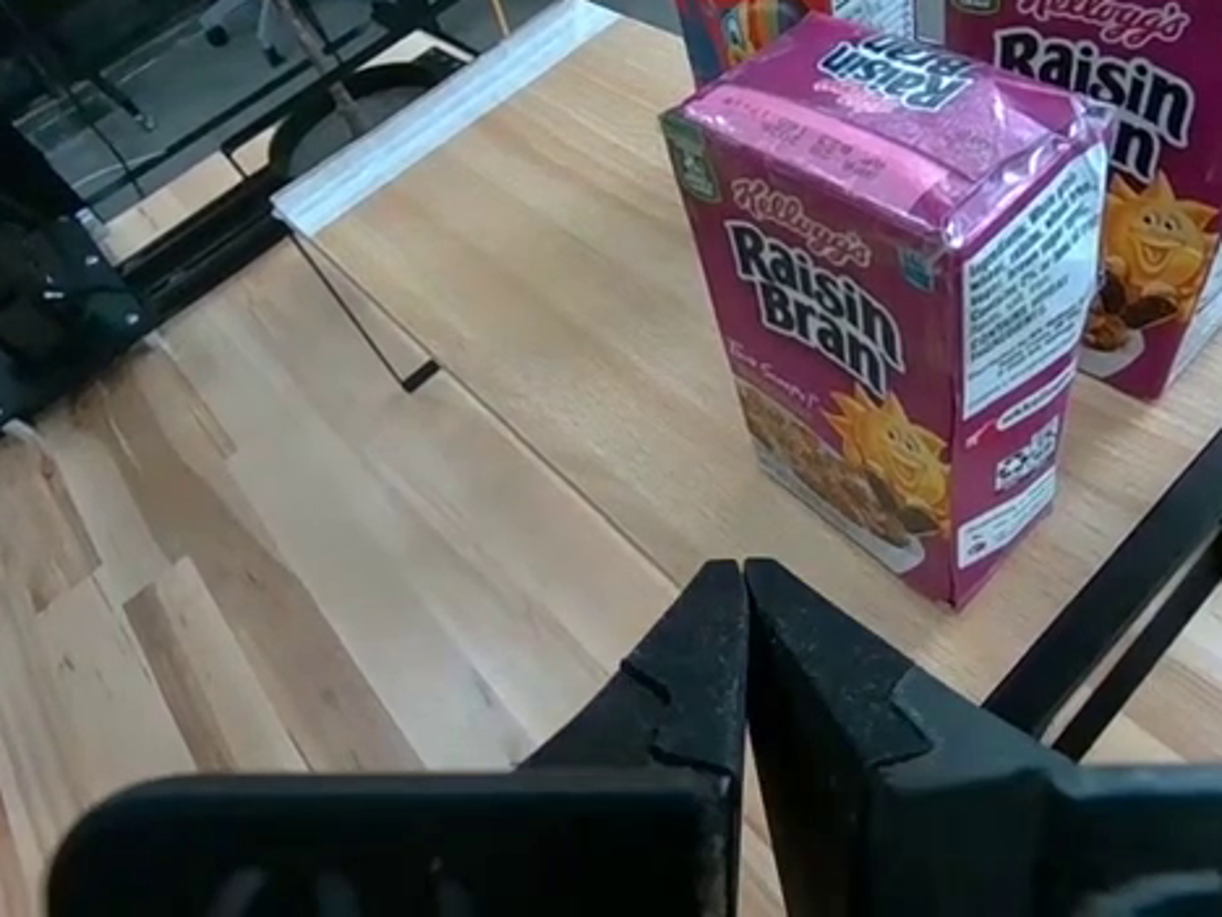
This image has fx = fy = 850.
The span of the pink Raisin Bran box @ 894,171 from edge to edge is 8 centimeters.
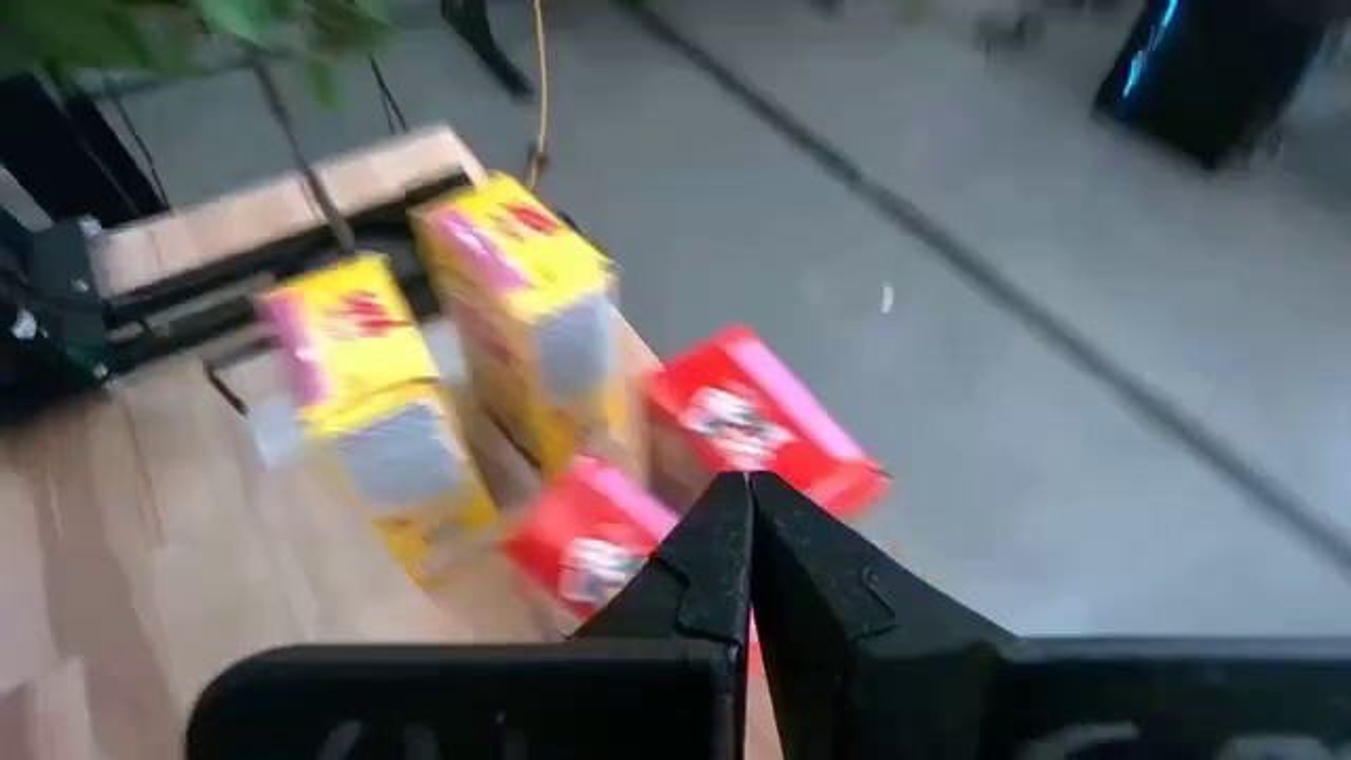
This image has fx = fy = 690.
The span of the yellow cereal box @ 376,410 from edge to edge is 4 centimeters.
